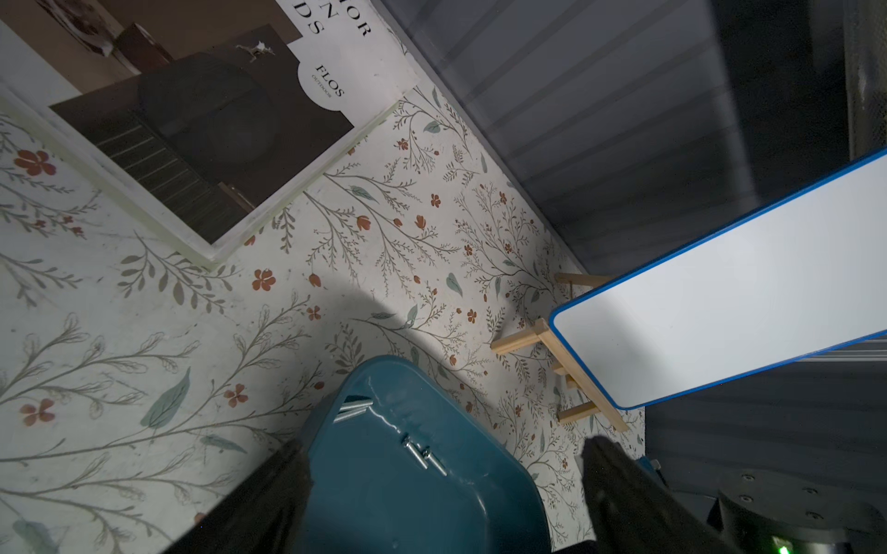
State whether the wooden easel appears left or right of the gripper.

right

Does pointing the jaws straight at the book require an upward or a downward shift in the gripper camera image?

up

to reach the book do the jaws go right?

no

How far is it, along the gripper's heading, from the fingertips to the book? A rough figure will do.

6 inches

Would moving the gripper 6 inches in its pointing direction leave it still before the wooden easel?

yes

